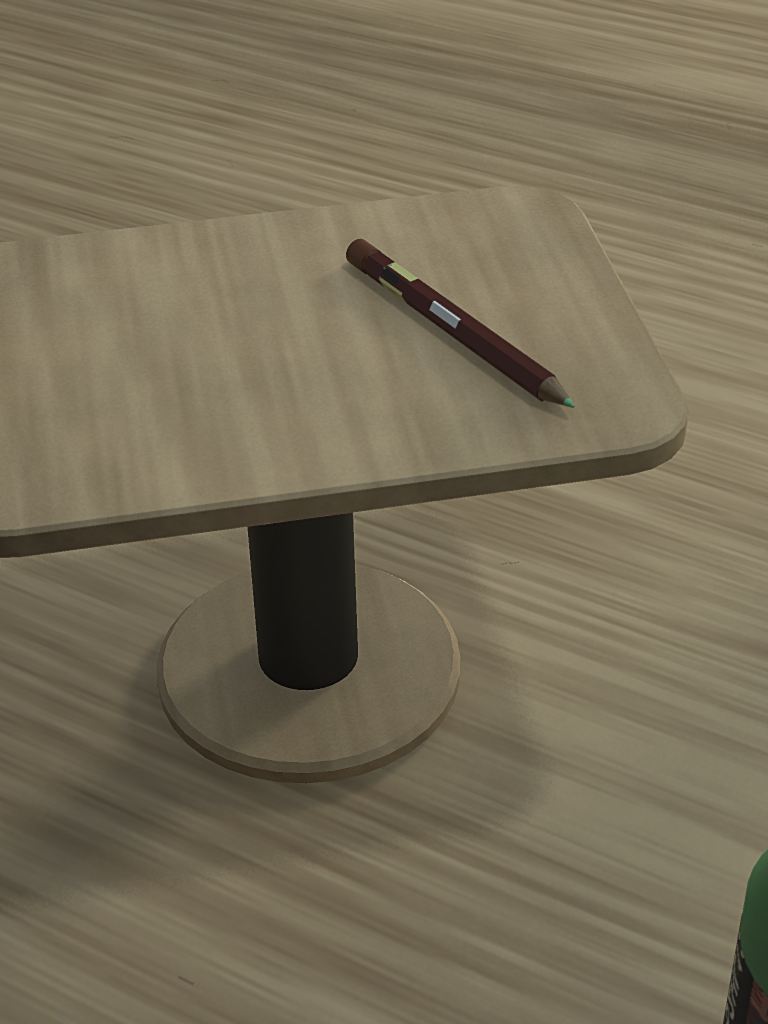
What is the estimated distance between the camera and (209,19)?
2.849 ft

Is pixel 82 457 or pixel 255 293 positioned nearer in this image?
pixel 82 457

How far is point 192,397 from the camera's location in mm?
429

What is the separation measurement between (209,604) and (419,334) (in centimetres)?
12.8

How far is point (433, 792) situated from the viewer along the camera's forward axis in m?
0.487

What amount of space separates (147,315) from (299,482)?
0.262 ft

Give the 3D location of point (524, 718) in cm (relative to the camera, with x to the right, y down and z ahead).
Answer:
(3.9, 5.8, 50.7)

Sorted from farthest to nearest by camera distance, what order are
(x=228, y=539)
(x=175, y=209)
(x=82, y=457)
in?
1. (x=175, y=209)
2. (x=228, y=539)
3. (x=82, y=457)

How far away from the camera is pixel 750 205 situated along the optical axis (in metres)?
0.724

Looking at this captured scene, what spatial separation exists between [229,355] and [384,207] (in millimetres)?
80

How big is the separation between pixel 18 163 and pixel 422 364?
37.9 centimetres

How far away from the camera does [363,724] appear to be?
1.626 feet

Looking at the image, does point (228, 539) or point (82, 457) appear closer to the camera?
point (82, 457)

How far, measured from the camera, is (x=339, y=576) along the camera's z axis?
48.5 cm

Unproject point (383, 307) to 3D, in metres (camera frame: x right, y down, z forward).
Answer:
(0.000, -0.052, 0.457)

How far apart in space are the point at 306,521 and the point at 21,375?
0.270ft

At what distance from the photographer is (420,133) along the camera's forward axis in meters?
0.776

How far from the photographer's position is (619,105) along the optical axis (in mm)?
792

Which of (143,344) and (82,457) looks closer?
(82,457)

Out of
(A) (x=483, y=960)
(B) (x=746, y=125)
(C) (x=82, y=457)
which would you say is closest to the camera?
(C) (x=82, y=457)

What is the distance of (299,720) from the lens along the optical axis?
0.497 metres

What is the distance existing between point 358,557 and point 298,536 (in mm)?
93

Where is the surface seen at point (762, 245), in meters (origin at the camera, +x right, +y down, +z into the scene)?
(0.147, -0.103, 0.700)
